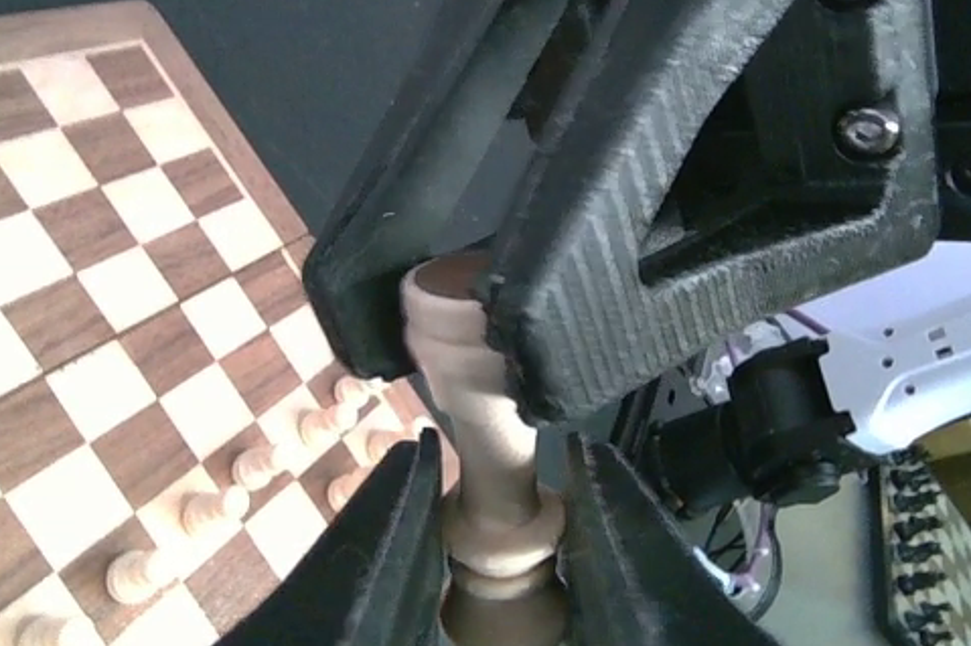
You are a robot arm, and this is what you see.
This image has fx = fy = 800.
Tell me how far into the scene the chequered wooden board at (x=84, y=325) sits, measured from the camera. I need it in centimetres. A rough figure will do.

It's roughly 30 cm from the lens.

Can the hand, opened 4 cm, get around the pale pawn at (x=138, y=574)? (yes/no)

yes

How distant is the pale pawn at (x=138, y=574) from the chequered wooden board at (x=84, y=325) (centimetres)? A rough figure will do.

Somewhere around 9 cm.

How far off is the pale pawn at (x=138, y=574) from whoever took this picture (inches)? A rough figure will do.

The pale pawn at (x=138, y=574) sits about 10 in away.

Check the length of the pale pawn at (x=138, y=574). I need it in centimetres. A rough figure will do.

About 2 cm, I think.

